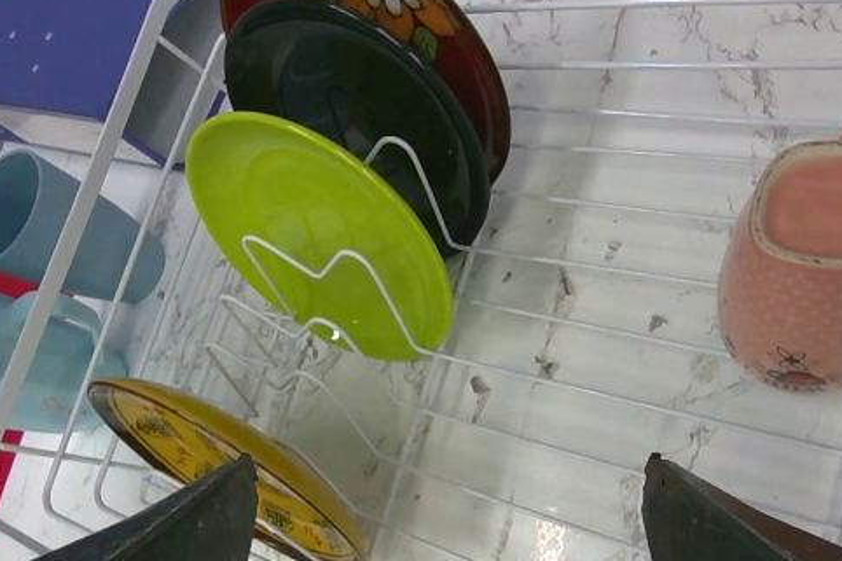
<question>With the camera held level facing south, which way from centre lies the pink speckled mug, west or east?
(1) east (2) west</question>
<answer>(2) west</answer>
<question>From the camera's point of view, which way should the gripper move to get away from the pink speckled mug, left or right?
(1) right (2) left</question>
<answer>(2) left</answer>
